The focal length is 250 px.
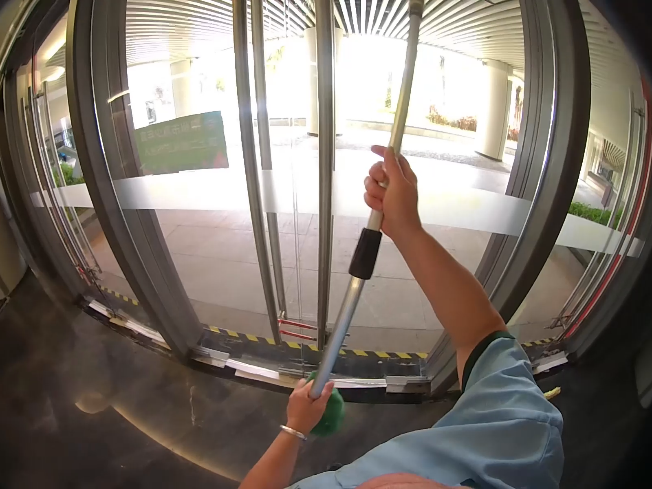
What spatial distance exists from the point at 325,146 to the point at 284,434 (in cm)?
65.1

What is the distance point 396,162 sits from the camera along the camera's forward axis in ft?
1.086

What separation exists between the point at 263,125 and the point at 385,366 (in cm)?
160.9

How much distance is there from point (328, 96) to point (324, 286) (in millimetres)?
591

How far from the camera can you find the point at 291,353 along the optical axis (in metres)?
1.641

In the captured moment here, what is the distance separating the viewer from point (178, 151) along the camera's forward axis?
678 millimetres

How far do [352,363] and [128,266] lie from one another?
1.489 m

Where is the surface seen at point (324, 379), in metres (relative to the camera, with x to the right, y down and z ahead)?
(0.002, 0.251, 0.418)

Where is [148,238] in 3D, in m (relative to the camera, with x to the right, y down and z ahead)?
(-0.906, -0.033, 1.046)

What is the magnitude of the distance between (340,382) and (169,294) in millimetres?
1195

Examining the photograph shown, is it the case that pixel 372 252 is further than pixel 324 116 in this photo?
No

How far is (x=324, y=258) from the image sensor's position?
2.590ft

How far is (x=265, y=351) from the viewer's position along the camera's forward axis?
161.5cm

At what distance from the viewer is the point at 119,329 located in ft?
5.338

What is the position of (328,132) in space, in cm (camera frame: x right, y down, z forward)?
(1.0, -27.4, 57.0)

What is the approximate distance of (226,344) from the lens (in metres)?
1.642

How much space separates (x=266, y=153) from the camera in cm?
73.2

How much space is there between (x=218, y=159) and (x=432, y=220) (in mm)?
694

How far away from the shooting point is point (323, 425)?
1.493 ft
